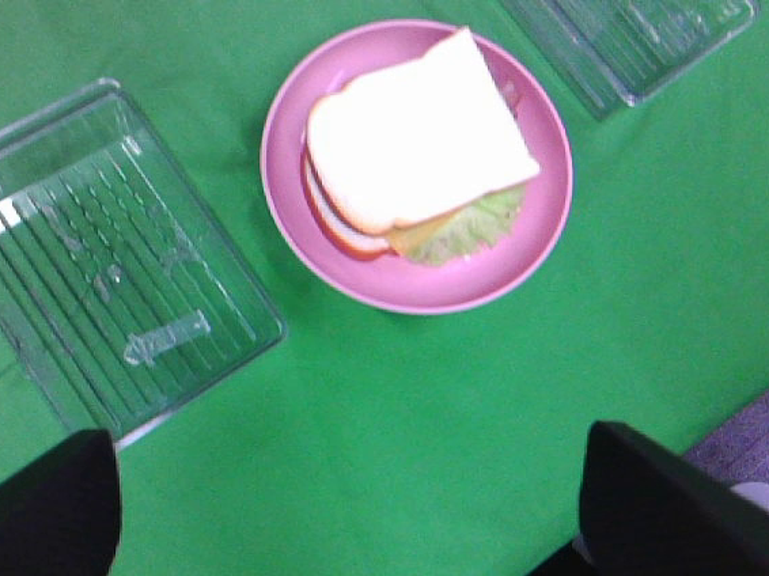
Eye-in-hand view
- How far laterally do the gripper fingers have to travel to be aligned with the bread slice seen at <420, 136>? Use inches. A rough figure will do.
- Right 2 inches
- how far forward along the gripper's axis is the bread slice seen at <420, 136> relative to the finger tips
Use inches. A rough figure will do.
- 13 inches
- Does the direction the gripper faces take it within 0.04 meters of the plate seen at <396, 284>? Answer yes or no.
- No
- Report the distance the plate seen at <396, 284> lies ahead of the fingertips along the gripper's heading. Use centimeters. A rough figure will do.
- 32 centimeters
